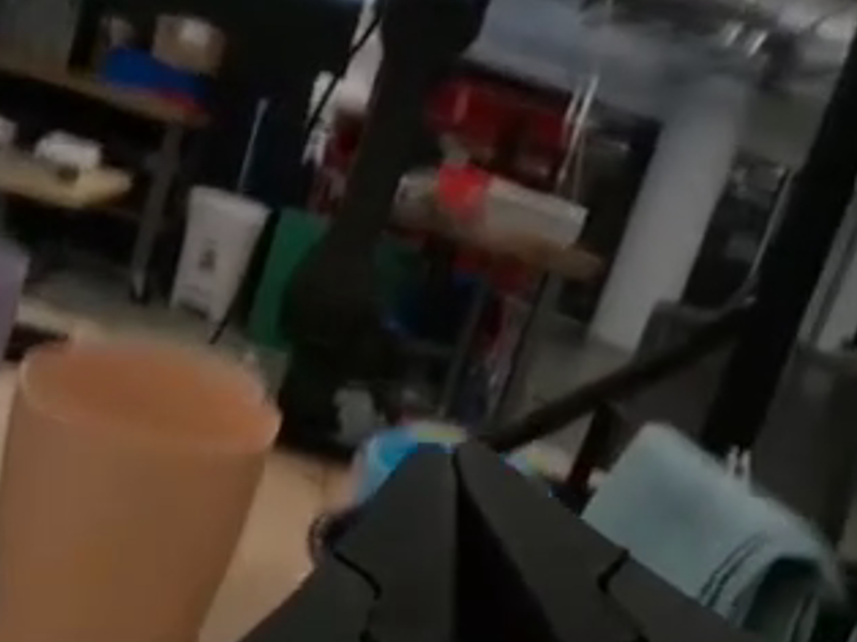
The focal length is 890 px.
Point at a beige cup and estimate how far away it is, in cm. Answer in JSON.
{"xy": [140, 441], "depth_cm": 25.0}
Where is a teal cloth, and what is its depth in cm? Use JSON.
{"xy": [710, 534], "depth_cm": 30.2}
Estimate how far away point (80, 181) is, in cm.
265.7
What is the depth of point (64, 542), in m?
0.26
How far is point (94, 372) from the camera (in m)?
0.29
